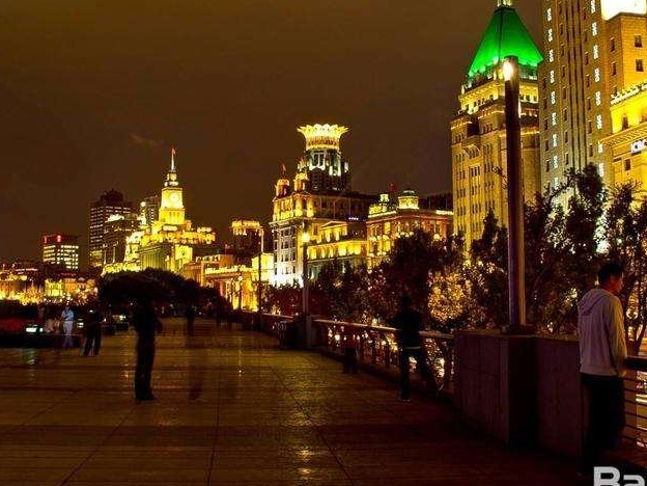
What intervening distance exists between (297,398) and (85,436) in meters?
5.02

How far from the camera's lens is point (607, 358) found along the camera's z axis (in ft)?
26.1

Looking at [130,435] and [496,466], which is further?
[130,435]

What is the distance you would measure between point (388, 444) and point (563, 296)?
46221mm

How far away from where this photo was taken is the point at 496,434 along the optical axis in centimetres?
1059

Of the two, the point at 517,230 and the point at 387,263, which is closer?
the point at 517,230

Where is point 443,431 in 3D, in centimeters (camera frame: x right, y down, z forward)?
(160, 251, 1140)

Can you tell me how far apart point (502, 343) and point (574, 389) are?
1424mm

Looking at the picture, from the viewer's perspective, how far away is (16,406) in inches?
530

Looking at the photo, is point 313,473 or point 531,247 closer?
point 313,473

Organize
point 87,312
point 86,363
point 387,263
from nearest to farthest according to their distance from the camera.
point 86,363 → point 87,312 → point 387,263

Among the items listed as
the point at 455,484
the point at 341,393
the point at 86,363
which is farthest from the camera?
the point at 86,363

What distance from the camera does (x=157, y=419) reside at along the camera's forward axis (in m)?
12.3

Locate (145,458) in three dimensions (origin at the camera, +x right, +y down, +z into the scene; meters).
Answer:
(-1.95, 2.36, 9.33)

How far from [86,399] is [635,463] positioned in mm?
9686

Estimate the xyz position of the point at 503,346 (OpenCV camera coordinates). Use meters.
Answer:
(2.18, 1.25, 10.30)

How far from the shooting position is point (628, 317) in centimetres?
4524

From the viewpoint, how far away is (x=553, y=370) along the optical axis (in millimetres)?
9571

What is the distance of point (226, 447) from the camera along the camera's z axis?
33.0ft

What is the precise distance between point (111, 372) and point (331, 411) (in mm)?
9019

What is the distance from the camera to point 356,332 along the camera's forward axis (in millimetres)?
23588

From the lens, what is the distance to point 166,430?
11.3m

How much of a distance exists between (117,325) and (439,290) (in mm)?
27433
